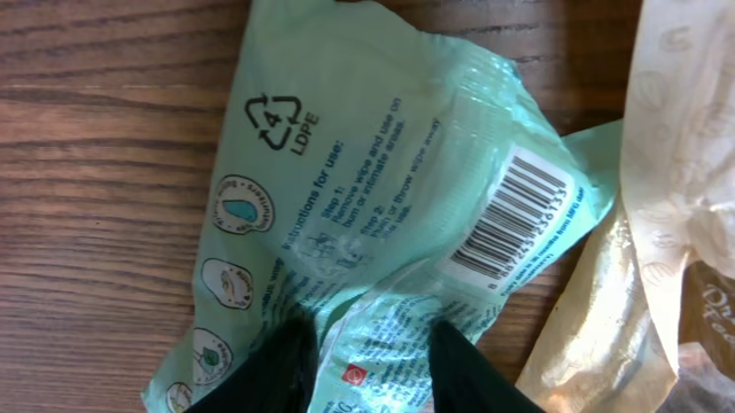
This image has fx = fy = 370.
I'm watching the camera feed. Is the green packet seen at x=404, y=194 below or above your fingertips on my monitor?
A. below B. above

B. above

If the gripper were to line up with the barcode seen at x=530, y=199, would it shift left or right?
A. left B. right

B. right

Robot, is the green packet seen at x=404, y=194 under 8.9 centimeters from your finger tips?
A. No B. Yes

B. Yes

